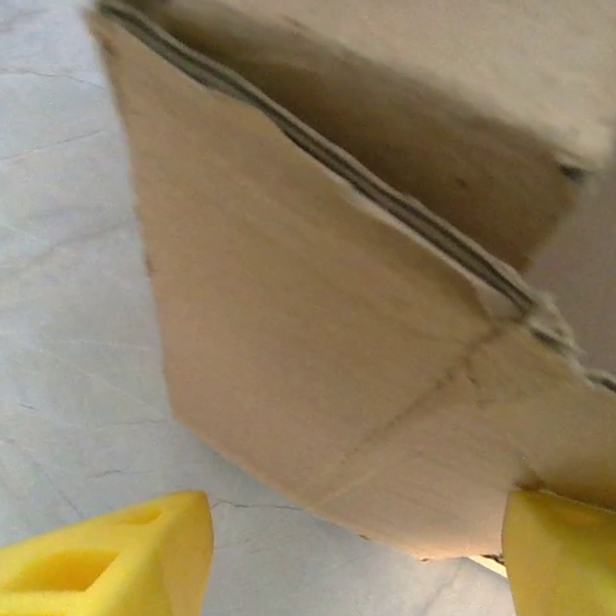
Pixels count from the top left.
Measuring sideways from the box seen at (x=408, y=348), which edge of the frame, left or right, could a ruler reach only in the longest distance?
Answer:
Left
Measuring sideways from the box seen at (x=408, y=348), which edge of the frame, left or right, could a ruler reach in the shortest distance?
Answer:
Right
